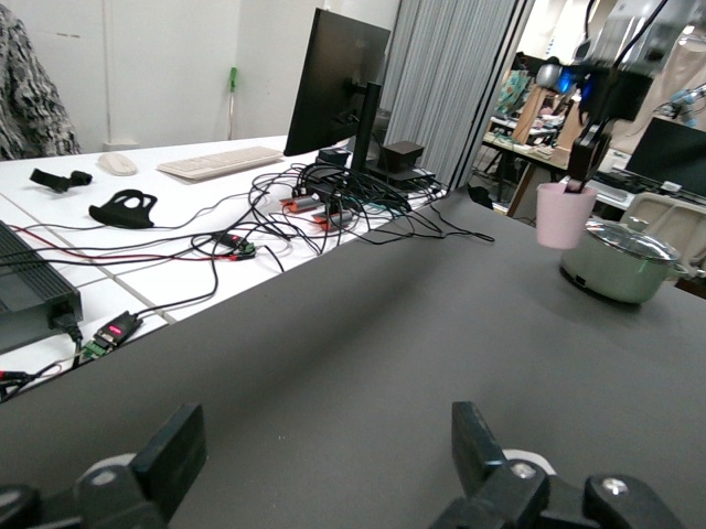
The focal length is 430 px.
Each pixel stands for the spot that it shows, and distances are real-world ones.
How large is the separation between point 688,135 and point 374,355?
254.4 cm

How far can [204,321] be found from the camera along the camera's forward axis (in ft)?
2.162

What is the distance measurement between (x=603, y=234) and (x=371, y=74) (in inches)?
30.22

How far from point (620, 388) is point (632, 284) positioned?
1.251 feet

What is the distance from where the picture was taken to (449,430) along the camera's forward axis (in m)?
0.584

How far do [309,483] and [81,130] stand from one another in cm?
219.1

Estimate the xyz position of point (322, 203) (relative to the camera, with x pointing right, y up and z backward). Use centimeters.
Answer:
(-9.0, 17.5, -113.9)

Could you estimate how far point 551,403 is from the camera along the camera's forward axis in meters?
0.683

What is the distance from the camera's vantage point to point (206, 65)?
2.433 metres

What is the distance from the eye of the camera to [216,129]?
267.0 cm

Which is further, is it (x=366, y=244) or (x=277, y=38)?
(x=277, y=38)

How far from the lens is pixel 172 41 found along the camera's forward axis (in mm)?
2212

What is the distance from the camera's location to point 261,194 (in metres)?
1.136

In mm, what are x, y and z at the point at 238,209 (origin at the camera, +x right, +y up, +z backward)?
(-285, 144, -1036)

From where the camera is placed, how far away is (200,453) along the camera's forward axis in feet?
0.488

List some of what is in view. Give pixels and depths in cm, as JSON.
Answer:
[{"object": "monitor", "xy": [337, 83], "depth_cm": 104.7}]

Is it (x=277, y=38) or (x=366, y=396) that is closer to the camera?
(x=366, y=396)
